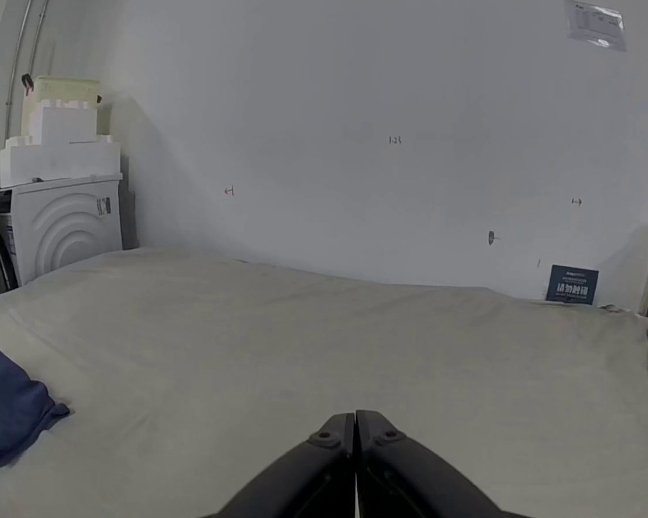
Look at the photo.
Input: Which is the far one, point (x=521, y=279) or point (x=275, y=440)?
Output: Point (x=521, y=279)
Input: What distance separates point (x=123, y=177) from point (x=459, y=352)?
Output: Approx. 61.9 inches
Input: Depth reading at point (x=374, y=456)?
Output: Approx. 2.9 inches
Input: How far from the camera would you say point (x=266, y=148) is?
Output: Approx. 46.4 inches
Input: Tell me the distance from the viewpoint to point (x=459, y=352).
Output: Approx. 23.2 inches
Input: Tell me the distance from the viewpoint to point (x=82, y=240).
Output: Approx. 47.4 inches
